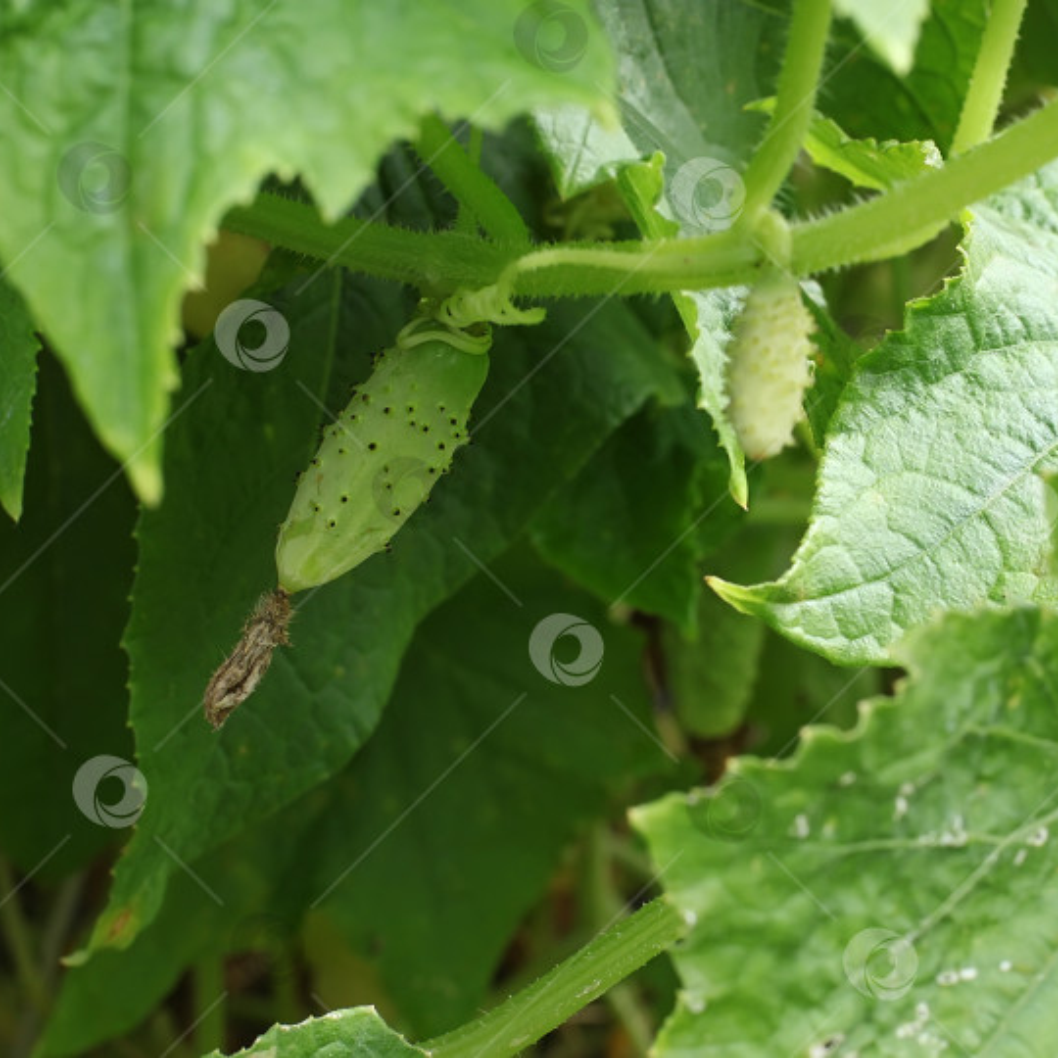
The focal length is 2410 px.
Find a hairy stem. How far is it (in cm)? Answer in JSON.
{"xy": [469, 183], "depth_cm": 38.8}
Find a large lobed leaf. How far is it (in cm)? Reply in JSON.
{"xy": [351, 610], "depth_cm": 43.9}
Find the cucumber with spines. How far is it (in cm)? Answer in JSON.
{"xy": [383, 453], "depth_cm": 36.9}
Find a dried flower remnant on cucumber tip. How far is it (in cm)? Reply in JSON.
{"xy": [247, 657], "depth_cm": 37.8}
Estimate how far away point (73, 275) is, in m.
0.279
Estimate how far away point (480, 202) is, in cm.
39.0
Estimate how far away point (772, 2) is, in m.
0.457
